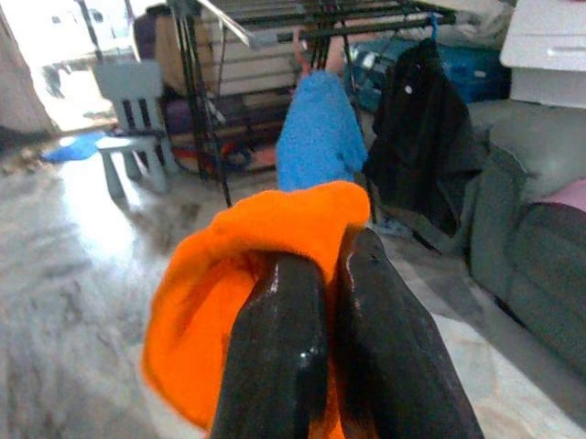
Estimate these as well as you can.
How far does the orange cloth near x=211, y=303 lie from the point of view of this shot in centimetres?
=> 9.1
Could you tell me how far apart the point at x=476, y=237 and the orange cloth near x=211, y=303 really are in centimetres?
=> 123.0
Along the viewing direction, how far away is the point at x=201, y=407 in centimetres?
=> 9.5
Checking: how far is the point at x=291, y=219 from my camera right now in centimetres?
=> 7.5
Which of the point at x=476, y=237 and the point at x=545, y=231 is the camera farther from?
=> point at x=476, y=237
